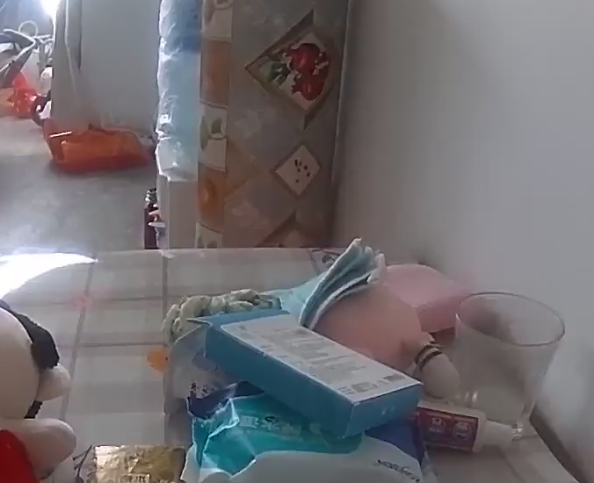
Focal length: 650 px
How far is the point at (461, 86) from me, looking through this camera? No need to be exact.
The point at (461, 86) sits about 60 centimeters away.
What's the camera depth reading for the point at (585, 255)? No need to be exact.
Close to 42 centimeters.
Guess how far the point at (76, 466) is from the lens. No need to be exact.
Close to 35 centimeters.
